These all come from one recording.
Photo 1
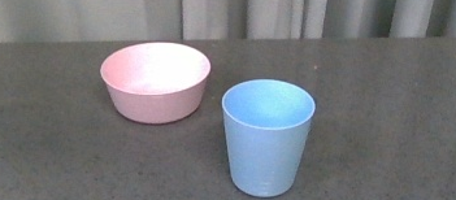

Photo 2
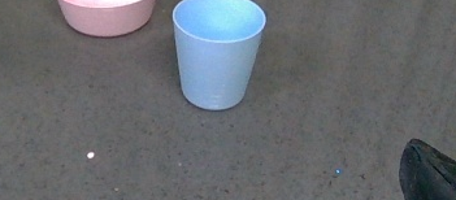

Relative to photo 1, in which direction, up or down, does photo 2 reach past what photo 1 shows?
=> Down
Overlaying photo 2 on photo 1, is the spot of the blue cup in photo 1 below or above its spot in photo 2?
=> Below
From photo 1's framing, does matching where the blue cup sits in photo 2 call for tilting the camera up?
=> No
